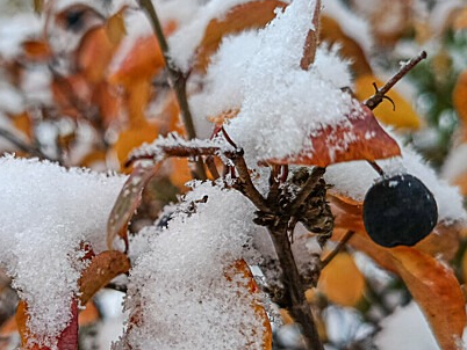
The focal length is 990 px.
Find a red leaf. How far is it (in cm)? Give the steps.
Position in the image: (347, 143)
Edge pixels: (268, 161), (387, 133)
Size in pixels = sqrt((387 - 268)^2 + (161 - 133)^2) = 122 px
True size: about 1.2 cm
Distance = focal length * true size / size in pixels = 990 * 1.2 / 122 = 9.7 cm
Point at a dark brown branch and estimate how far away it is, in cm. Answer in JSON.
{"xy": [393, 82], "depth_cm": 10.7}
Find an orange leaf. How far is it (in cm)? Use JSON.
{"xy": [424, 289], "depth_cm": 13.1}
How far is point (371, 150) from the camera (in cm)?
9.5
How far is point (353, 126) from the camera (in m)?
0.097
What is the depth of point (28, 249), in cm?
11.5
